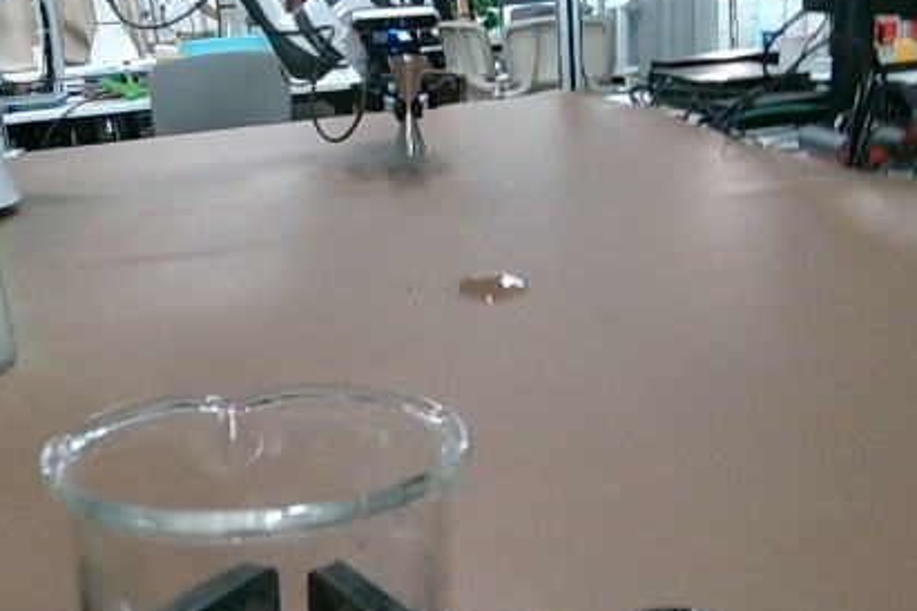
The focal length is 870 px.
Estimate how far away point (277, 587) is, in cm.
9.6
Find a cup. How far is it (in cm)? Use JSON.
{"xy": [259, 536], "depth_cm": 9.5}
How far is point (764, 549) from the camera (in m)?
0.32
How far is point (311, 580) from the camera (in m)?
0.10
